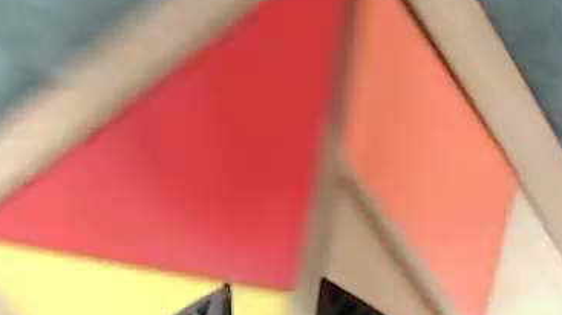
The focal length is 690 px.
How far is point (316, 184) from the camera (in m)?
0.134
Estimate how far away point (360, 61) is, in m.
0.125
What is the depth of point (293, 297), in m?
0.144
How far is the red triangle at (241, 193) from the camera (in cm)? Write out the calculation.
Physical size ≈ 4.5 cm
Opposite edges: (155, 84), (298, 266)
Size in the image = √((298 − 155)² + (266 − 84)²) = 231 px
Distance from the camera = focal length × physical size ÷ size in the image = 690 × 4.5 ÷ 231 = 13.4 cm
